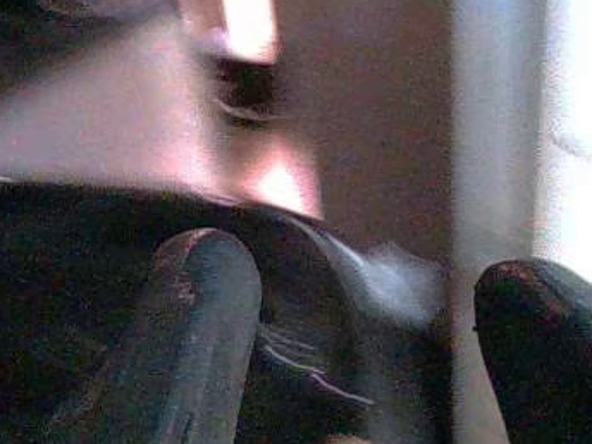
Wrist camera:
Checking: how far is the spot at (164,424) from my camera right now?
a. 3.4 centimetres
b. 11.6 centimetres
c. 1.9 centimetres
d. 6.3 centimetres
d
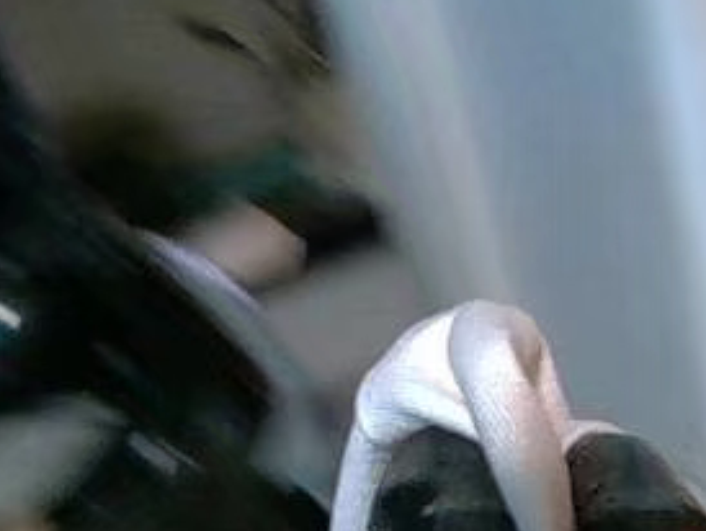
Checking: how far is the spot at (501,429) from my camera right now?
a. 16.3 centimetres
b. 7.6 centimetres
b
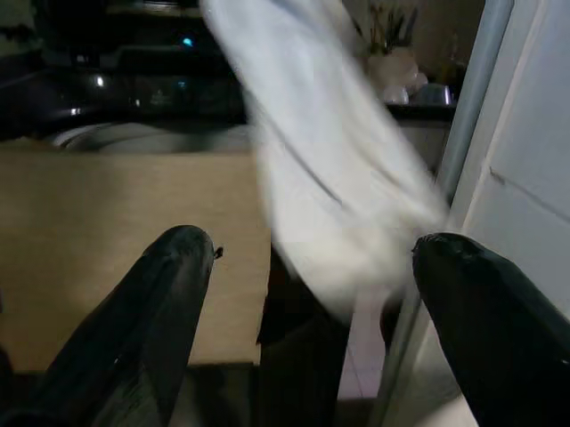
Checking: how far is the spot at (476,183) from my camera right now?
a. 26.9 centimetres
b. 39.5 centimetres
b
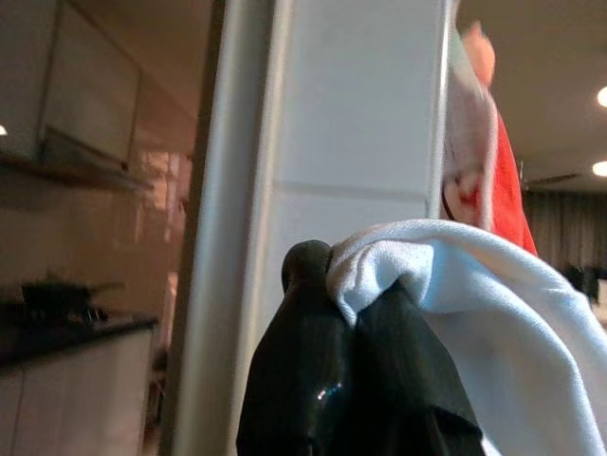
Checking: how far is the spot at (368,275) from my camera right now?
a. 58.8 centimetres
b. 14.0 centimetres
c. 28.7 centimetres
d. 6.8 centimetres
d
